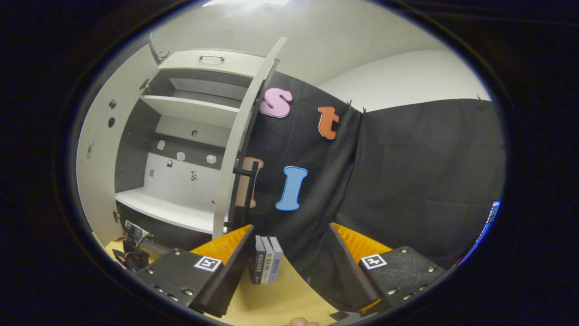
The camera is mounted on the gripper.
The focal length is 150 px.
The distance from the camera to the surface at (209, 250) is 85 mm.
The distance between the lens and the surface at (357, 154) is 1036 mm.
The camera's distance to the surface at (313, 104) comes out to 883 mm.
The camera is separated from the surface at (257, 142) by 755 mm.
